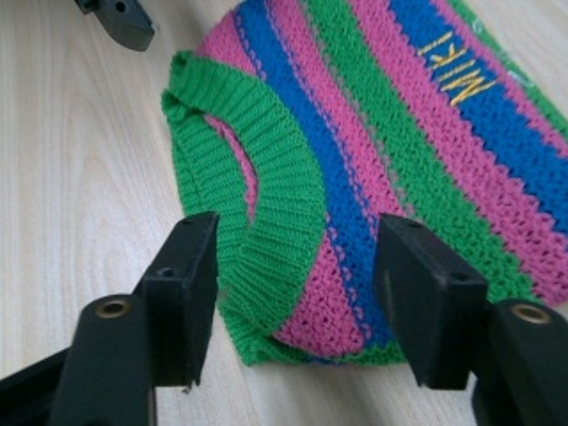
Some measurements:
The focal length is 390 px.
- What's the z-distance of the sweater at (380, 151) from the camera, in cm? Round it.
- 14 centimeters
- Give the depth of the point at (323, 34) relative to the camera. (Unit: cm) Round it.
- 16 centimeters
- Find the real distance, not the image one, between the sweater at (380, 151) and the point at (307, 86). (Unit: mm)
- 42 millimeters
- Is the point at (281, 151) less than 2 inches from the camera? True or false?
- false
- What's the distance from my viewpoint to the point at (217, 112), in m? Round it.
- 0.16 meters
